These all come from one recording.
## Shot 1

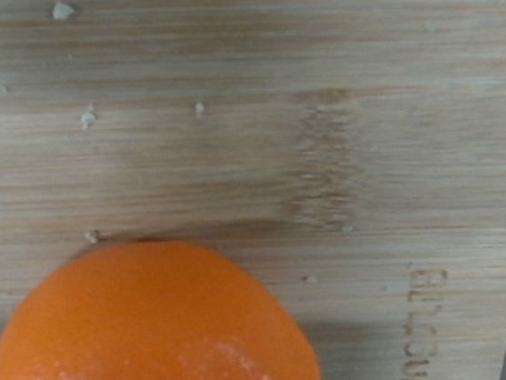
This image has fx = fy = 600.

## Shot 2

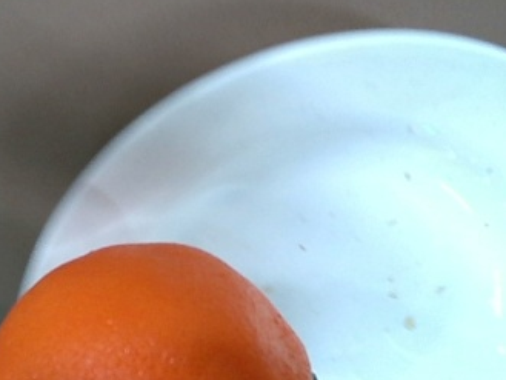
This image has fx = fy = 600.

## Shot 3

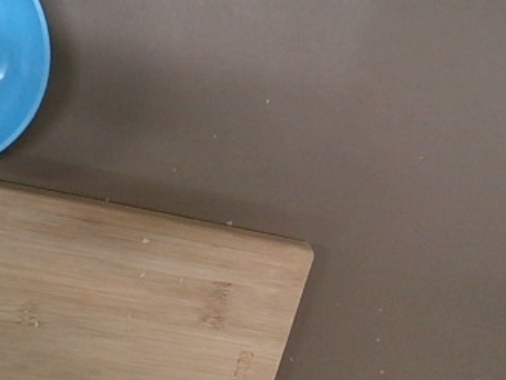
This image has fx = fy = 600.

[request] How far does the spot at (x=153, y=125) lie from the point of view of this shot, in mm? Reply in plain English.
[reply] Close to 374mm.
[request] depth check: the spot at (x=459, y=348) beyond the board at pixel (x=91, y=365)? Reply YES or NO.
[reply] YES
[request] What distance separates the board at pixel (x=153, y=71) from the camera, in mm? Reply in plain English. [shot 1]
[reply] Somewhere near 133mm.
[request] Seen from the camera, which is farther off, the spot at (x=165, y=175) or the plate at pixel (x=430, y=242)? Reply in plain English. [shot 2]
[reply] Looks like the plate at pixel (x=430, y=242).
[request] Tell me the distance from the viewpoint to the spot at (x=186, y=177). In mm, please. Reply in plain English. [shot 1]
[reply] Depth: 144mm.
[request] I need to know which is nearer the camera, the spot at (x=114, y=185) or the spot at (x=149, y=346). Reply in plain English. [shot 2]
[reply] Going with the spot at (x=149, y=346).
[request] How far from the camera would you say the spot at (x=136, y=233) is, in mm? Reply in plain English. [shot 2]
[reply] About 191mm.
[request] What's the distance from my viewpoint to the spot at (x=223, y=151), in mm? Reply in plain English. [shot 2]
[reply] It's roughly 189mm from the lens.
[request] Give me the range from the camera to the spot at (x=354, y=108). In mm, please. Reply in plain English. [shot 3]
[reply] 398mm.
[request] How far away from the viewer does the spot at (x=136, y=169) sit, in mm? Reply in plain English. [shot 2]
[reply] The camera is 182mm from the spot at (x=136, y=169).
